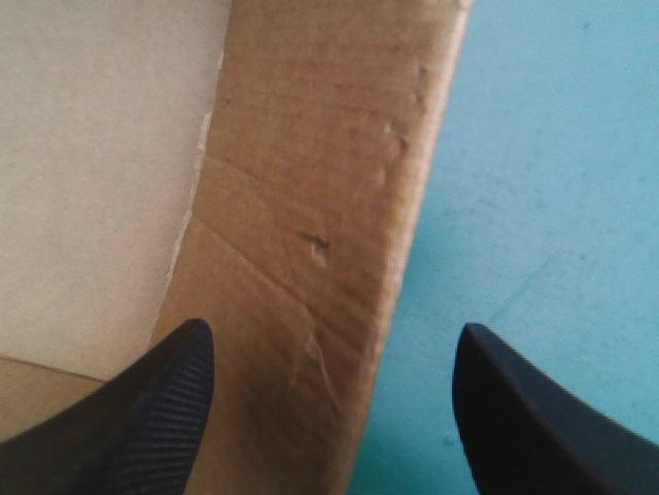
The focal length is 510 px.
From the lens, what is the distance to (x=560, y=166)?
0.633 feet

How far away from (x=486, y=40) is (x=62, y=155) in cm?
16.5

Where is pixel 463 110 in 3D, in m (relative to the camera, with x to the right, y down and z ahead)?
(0.051, -0.042, 0.192)

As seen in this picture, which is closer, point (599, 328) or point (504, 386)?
point (504, 386)

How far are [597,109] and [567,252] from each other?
5.4 cm

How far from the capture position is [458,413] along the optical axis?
0.382ft

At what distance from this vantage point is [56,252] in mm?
199

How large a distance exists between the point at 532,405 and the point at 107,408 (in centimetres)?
6.8

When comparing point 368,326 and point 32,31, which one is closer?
point 368,326

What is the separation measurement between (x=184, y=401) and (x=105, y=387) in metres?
0.02

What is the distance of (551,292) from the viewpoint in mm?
198

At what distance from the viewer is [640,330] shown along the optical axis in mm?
199

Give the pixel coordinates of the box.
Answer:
(310, 206)

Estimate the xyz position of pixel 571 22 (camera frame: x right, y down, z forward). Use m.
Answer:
(0.089, -0.074, 0.188)

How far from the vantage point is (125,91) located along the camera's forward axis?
192 mm

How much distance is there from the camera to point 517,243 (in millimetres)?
196

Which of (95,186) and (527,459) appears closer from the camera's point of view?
(527,459)

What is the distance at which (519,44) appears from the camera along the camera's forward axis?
0.620 feet
